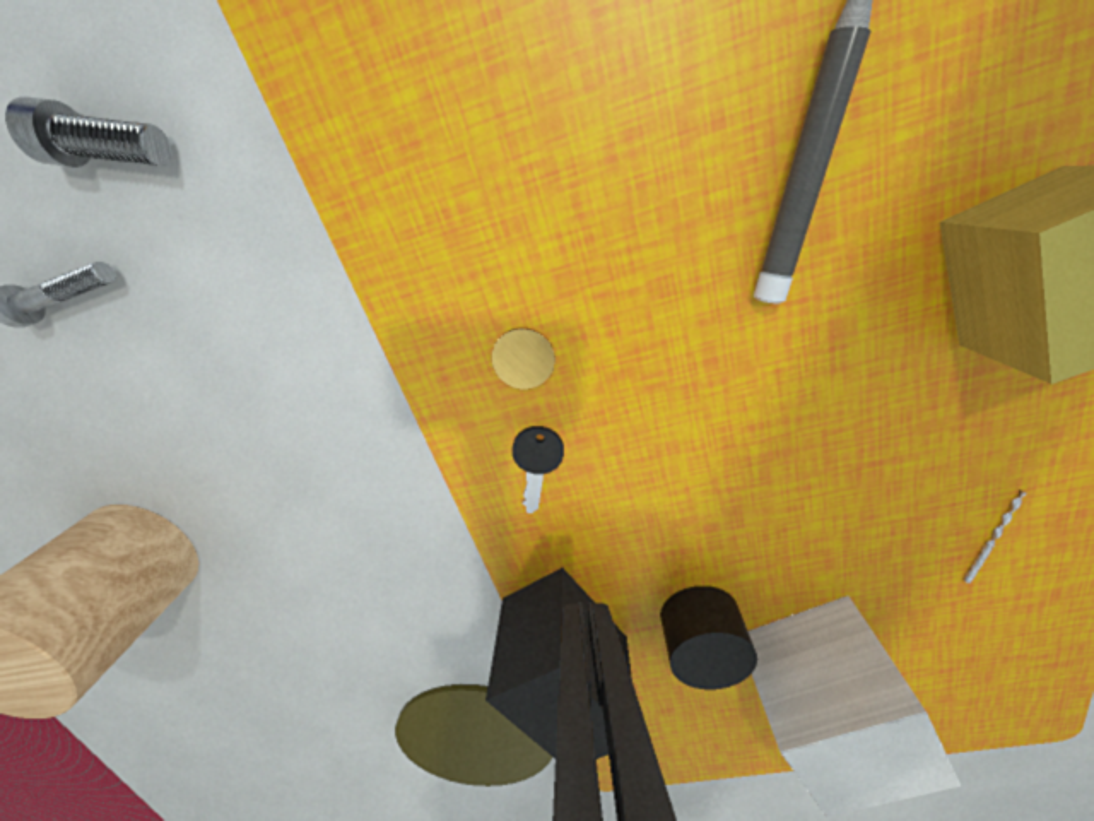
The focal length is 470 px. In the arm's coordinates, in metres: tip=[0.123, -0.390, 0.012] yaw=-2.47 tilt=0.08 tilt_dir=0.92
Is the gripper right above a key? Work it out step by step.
Key: pixel (537, 459)
Spot straight below the gripper: (580, 481)
Offset right in the image ≈ -0.019 m
Offset up in the image ≈ 0.014 m
Image right, in the arm's axes = (cos(yaw), sin(yaw)) = (cos(-2.47), sin(-2.47)) = (-0.783, -0.622)
Image up, in the arm's axes = (-sin(yaw), cos(yaw)) = (0.622, -0.783)
Move = offset right · image right + offset up · image up = -0.019 · (-0.783, -0.622) + 0.014 · (0.622, -0.783) = (0.024, 0.001) m
New position = tip + move = (0.123, -0.390) + (0.024, 0.001) = (0.147, -0.389) m
Length of the move = √(0.024² + 0.001²) = 0.024 m
Lined up (within 0.02 m)? 0.024 ≥ 0.02, so no
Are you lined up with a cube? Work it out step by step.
Cube: pixel (845, 712)
Spot straight below the gripper: (580, 481)
Offset right in the image ≈ 0.106 m
Offset up in the image ≈ -0.079 m
Image right, in the arm's axes = (cos(yaw), sin(yaw)) = (cos(-2.47), sin(-2.47)) = (-0.783, -0.622)
Image up, in the arm's axes = (-sin(yaw), cos(yaw)) = (0.622, -0.783)
Move = offset right · image right + offset up · image up = 0.106 · (-0.783, -0.622) + (-0.079) · (0.622, -0.783) = (-0.132, -0.004) m
New position = tip + move = (0.123, -0.390) + (-0.132, -0.004) = (-0.009, -0.394) m
Length of the move = √((-0.132)² + (-0.004)²) = 0.132 m
Lined up (within 0.02 m)? 0.132 ≥ 0.02, so no
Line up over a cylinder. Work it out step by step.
Cylinder: pixel (706, 638)
Spot straight below the gripper: (580, 481)
Offset right in the image ≈ 0.054 m
Offset up in the image ≈ -0.065 m
Image right, in the arm's axes = (cos(yaw), sin(yaw)) = (cos(-2.47), sin(-2.47)) = (-0.783, -0.622)
Image up, in the arm's axes = (-sin(yaw), cos(yaw)) = (0.622, -0.783)
Move = offset right · image right + offset up · image up = 0.054 · (-0.783, -0.622) + (-0.065) · (0.622, -0.783) = (-0.083, 0.017) m
New position = tip + move = (0.123, -0.390) + (-0.083, 0.017) = (0.040, -0.373) m
Length of the move = √((-0.083)² + 0.017²) = 0.085 m
Lined up already (within 0.02 m)? 0.085 ≥ 0.02, so no
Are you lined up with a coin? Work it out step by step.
Coin: pixel (523, 358)
Spot straight below the gripper: (580, 481)
Offset right in the image ≈ -0.022 m
Offset up in the image ≈ 0.058 m
Image right, in the arm's axes = (cos(yaw), sin(yaw)) = (cos(-2.47), sin(-2.47)) = (-0.783, -0.622)
Image up, in the arm's axes = (-sin(yaw), cos(yaw)) = (0.622, -0.783)
Move = offset right · image right + offset up · image up = -0.022 · (-0.783, -0.622) + 0.058 · (0.622, -0.783) = (0.053, -0.032) m
New position = tip + move = (0.123, -0.390) + (0.053, -0.032) = (0.176, -0.422) m
Length of the move = √(0.053² + (-0.032)²) = 0.062 m
Lined up (within 0.02 m)? 0.062 ≥ 0.02, so no
